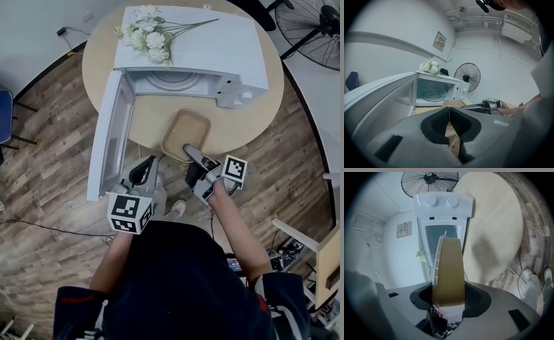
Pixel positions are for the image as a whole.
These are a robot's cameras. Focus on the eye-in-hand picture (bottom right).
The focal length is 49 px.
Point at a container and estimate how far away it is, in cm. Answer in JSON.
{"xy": [448, 273], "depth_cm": 8.4}
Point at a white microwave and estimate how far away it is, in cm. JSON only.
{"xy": [442, 214], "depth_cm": 17.7}
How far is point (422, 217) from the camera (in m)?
0.167
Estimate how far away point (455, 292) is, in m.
0.071
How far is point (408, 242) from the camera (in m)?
1.098
